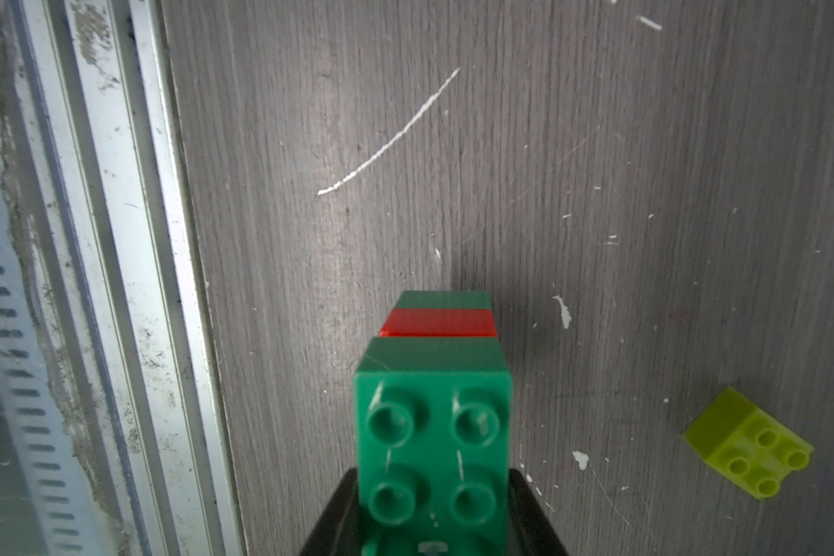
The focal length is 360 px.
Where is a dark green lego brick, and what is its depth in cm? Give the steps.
Position in the image: (739, 440)
Opposite edges: (725, 476), (769, 416)
Size in the image = √((769 - 725)² + (476 - 416)²) = 74 px
Physical size ≈ 3.0 cm
Distance = focal length · physical size / size in the image = 360 · 3.0 / 74 = 14.6 cm
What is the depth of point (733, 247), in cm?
15.6
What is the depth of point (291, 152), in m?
0.164
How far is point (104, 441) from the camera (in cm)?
20.6
